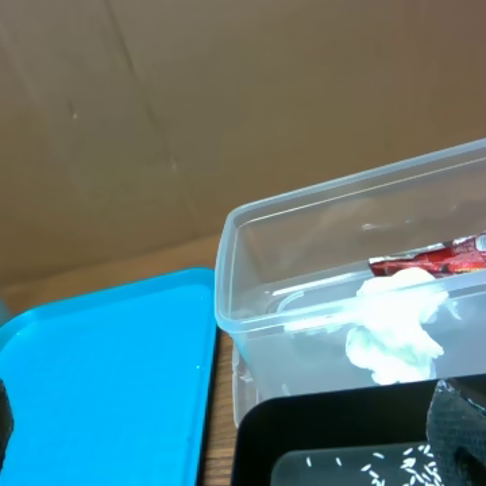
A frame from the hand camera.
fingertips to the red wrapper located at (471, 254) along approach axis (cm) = 25.2
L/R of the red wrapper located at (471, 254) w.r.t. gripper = right
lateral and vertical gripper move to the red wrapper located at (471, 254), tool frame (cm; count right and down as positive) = (20.7, 8.8)
